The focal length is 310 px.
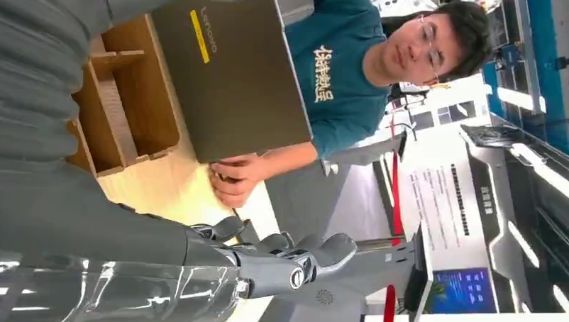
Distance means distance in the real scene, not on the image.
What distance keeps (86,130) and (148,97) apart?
0.220 ft

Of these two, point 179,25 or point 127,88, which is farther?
point 179,25

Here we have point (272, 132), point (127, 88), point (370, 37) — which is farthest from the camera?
point (370, 37)

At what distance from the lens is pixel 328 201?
10.563 feet

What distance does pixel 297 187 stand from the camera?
2.63 meters

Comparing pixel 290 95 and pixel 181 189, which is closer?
pixel 290 95

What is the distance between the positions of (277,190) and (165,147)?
6.499 ft

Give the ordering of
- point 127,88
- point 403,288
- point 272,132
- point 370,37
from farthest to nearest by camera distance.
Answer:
point 403,288
point 370,37
point 272,132
point 127,88

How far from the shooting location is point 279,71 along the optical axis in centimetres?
37.0

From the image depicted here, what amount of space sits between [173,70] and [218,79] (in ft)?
0.35

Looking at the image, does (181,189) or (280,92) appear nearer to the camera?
(280,92)

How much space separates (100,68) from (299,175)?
245.7 cm

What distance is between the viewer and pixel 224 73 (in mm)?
429

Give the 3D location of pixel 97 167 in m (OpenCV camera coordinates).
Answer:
(-0.174, 0.006, 0.282)

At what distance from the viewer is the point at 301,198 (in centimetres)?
264.0

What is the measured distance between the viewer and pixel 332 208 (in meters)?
3.30

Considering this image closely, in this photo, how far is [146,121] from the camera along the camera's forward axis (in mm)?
325

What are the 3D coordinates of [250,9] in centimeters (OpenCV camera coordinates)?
(-4.1, -18.6, 37.4)

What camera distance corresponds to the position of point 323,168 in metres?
3.31

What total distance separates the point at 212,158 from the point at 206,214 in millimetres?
98

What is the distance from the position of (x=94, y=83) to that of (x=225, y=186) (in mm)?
303

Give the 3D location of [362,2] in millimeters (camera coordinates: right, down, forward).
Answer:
(185, -379, 729)

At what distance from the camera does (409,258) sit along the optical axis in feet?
4.53
